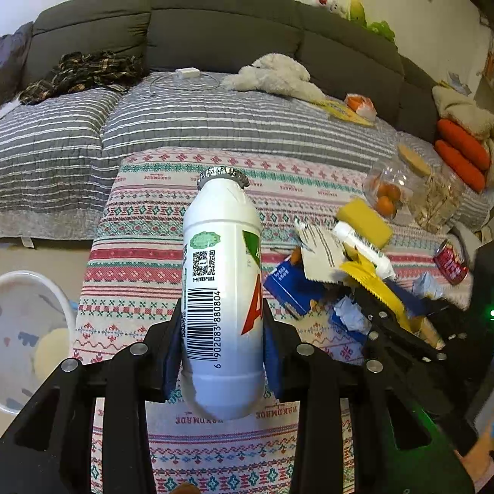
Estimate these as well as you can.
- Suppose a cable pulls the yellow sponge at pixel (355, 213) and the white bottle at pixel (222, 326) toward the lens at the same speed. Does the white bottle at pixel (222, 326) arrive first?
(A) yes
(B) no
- A
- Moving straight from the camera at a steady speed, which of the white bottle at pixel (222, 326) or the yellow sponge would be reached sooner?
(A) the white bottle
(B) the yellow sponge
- A
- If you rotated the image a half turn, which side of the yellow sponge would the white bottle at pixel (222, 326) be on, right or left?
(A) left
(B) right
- B
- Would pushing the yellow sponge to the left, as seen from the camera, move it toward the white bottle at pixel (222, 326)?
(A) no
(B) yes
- B
